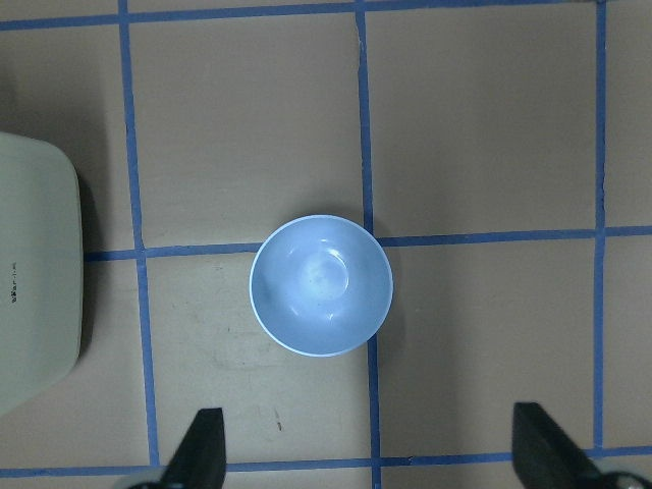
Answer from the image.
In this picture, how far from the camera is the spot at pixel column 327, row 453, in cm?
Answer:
51.0 cm
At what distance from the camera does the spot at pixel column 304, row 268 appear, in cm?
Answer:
49.9 cm
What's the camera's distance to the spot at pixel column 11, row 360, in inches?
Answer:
15.4 in
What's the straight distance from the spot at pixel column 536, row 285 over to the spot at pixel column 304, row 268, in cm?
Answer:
24.6 cm
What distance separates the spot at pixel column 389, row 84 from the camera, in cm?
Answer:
48.9 cm
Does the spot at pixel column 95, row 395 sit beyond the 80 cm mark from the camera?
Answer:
nope
